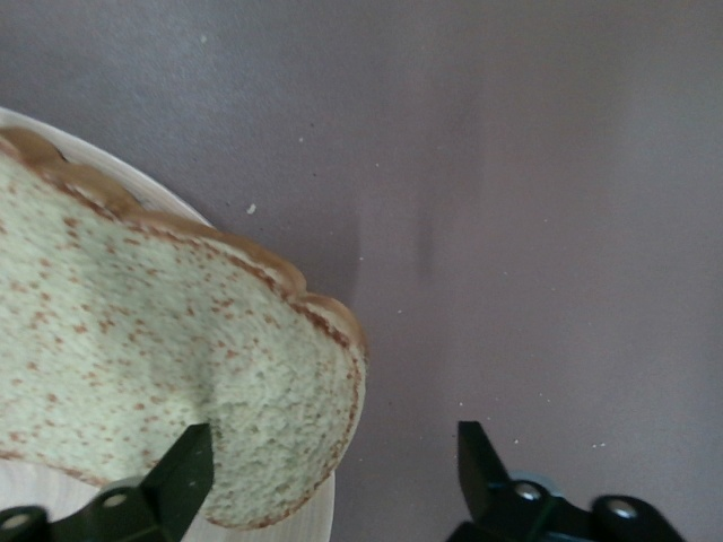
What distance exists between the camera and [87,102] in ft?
0.558

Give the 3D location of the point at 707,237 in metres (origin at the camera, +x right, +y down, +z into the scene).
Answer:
(0.200, -0.020, 0.252)

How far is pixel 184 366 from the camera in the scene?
14.1 cm

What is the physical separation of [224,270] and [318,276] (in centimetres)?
7.5

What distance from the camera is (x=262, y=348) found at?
13.6 cm

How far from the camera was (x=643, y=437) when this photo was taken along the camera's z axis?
0.859 ft

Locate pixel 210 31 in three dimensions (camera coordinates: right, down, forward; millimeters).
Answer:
(-62, -98, 176)

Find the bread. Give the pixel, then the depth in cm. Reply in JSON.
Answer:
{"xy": [148, 361], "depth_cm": 14.1}

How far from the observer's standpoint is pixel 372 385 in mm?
215

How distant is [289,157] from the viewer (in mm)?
191

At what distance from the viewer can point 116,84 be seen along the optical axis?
17.1 cm

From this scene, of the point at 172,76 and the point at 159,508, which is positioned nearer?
the point at 159,508

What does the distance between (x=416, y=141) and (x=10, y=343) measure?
0.567 ft

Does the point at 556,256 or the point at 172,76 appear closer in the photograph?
the point at 172,76

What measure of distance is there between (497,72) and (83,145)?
17.7cm

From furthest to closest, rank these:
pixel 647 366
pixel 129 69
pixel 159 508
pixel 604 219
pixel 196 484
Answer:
pixel 647 366 > pixel 604 219 > pixel 129 69 > pixel 196 484 > pixel 159 508

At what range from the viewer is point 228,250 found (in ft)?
0.418

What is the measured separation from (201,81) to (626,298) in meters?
0.243
